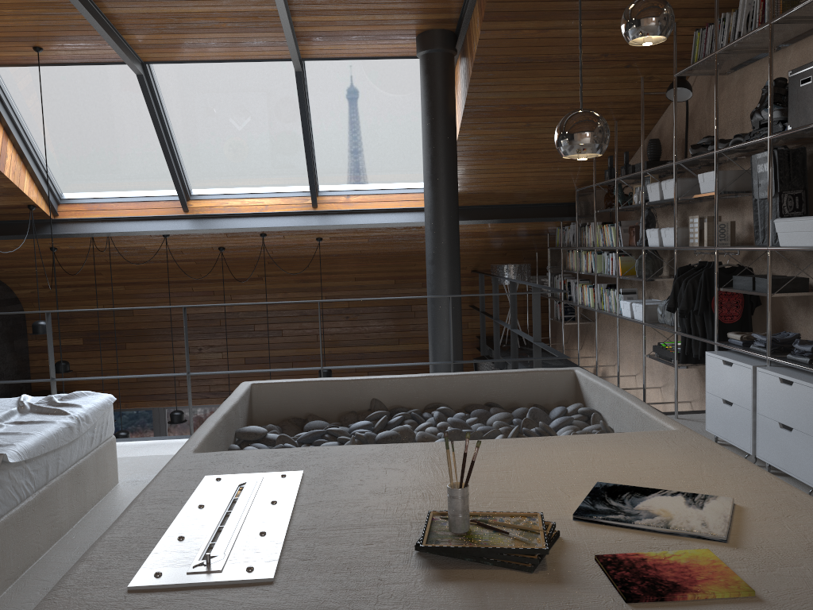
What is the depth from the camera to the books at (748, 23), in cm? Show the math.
Edges: (764, 4), (737, 38)
Actual span parallel to the image plane ≈ 24.7 cm
Apparent span = sqrt((764 - 737)^2 + (38 - 4)^2) = 43 px
Focal length ≈ 700 px
Distance = focal length * actual span / apparent span = 700 * 24.7 / 43 = 402.1 cm
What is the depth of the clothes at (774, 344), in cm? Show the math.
Edges: (752, 343), (792, 345)
Actual span parallel to the image plane ≈ 22.1 cm
Apparent span = sqrt((792 - 752)^2 + (345 - 343)^2) = 40 px
Distance = focal length * actual span / apparent span = 700 * 22.1 / 40 = 386.8 cm
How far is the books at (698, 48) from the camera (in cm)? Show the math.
Edges: (700, 28), (695, 63)
Actual span parallel to the image plane ≈ 23.1 cm
Apparent span = sqrt((700 - 695)^2 + (63 - 28)^2) = 35 px
Distance = focal length * actual span / apparent span = 700 * 23.1 / 35 = 462.0 cm
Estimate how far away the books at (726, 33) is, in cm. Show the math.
Edges: (727, 13), (725, 46)
Actual span parallel to the image plane ≈ 20.3 cm
Apparent span = sqrt((727 - 725)^2 + (46 - 13)^2) = 33 px
Distance = focal length * actual span / apparent span = 700 * 20.3 / 33 = 430.6 cm
